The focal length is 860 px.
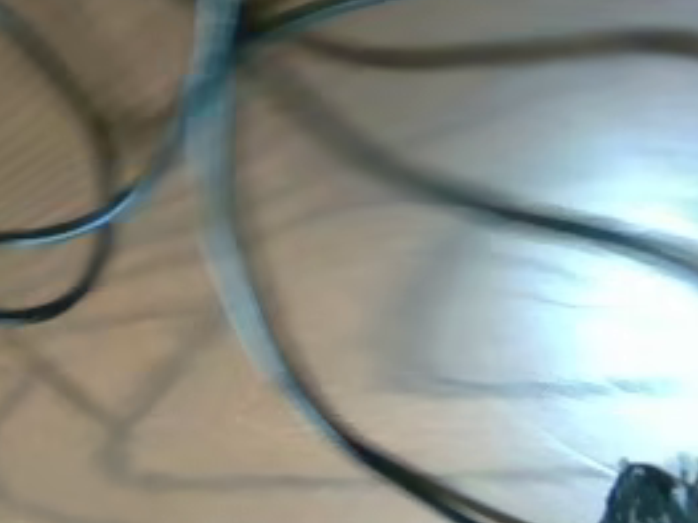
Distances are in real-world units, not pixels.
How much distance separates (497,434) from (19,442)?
208 mm

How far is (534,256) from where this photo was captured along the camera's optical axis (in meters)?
0.199

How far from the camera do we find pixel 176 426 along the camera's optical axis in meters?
0.285

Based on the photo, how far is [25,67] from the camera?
0.791 ft

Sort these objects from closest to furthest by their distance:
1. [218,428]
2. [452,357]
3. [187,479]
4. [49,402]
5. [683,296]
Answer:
[683,296]
[452,357]
[218,428]
[187,479]
[49,402]

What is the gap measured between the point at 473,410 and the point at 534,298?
3.8 cm

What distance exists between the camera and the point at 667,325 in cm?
19.4

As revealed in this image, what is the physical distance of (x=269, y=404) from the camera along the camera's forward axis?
0.260 meters

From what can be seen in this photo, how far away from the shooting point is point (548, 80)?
0.180 meters

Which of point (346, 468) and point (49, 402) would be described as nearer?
point (346, 468)

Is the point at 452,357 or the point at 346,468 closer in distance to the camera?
the point at 452,357

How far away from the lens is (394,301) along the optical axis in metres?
0.222

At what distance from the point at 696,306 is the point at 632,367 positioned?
2.0cm

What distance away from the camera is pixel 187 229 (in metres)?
0.242

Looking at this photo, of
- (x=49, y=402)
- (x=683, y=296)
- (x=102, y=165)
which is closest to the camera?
(x=683, y=296)

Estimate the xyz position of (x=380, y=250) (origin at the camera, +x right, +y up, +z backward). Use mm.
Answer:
(7, 3, -216)

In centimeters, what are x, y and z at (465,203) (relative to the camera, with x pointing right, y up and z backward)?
(2.4, 1.3, -20.1)

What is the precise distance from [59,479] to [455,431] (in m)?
0.185

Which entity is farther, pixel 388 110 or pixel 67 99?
pixel 67 99

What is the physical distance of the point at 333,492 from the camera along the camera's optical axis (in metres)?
0.264

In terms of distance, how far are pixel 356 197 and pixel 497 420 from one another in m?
0.065

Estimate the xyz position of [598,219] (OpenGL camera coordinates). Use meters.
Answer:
(0.048, 0.009, -0.189)

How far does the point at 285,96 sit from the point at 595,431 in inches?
4.12
